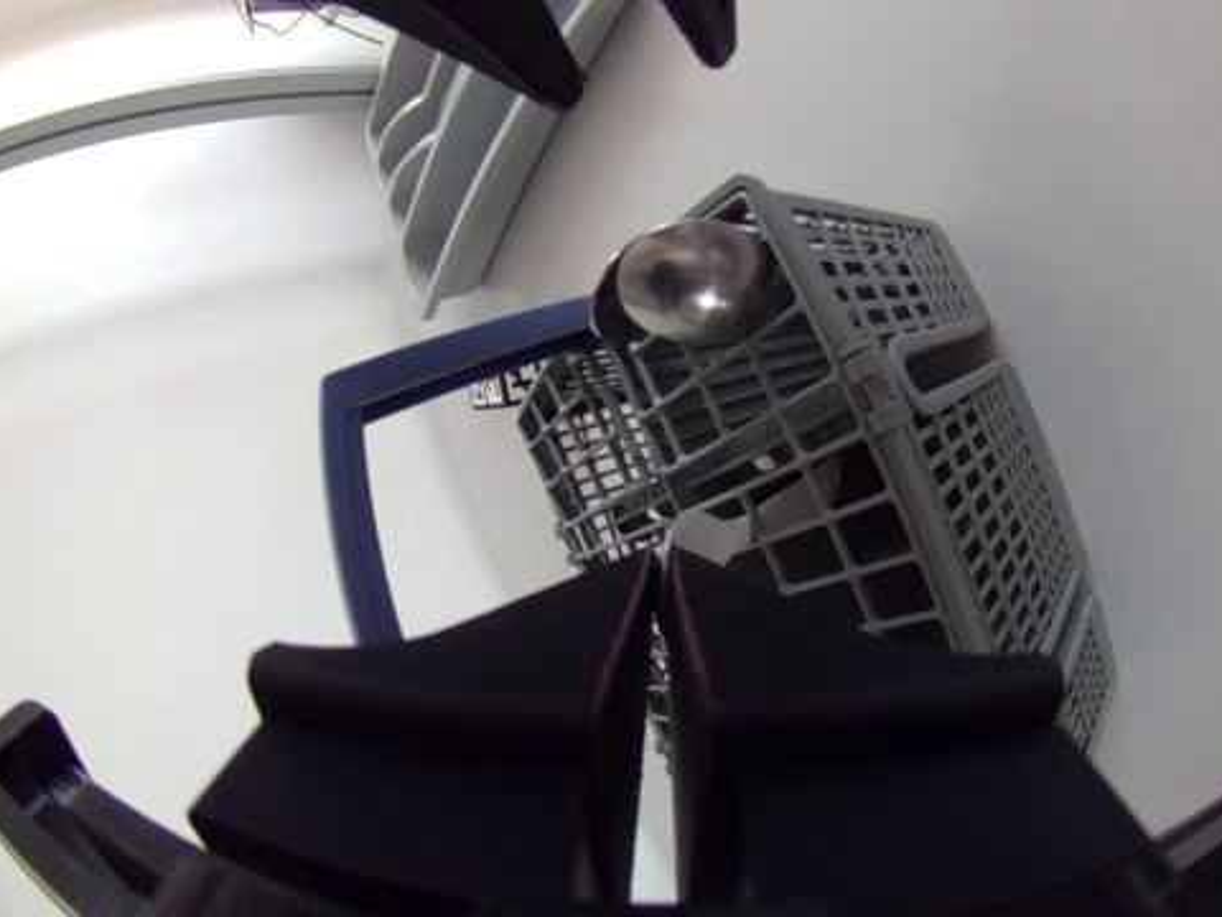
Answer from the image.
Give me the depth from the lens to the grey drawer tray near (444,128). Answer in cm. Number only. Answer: 39.0
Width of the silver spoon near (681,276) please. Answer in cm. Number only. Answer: 3.6
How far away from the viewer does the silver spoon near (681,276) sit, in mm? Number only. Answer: 120
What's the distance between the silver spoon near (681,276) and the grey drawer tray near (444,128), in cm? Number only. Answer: 37.5
